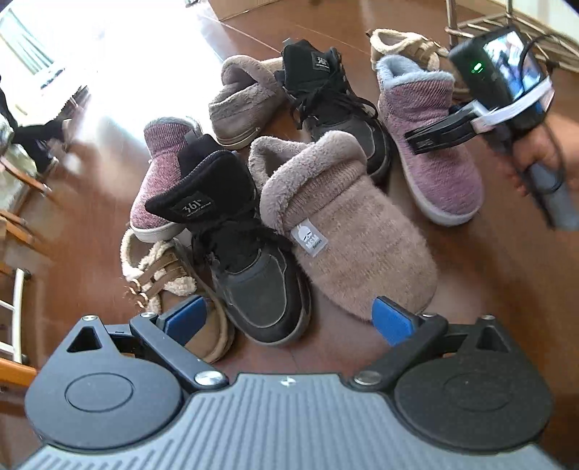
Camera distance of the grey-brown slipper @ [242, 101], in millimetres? 427 millimeters
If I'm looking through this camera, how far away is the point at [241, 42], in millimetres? 727 millimeters
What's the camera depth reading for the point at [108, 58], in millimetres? 2207 millimeters
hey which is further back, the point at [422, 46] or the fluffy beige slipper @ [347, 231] the point at [422, 46]
